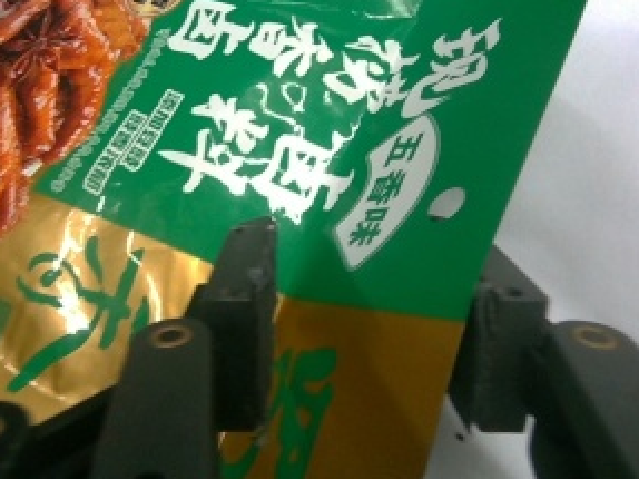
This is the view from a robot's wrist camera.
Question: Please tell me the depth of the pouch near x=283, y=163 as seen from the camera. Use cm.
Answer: It's about 12.9 centimetres away.

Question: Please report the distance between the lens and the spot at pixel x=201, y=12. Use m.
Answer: Close to 0.152 metres.

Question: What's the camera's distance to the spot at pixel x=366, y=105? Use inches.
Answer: 5.3 inches or so.

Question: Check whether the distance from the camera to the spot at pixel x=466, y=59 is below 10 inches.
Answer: Yes.

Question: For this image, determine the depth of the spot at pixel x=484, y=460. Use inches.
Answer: Estimated at 4.2 inches.

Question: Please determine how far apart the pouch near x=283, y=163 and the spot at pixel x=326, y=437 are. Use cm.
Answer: Around 6.8 centimetres.

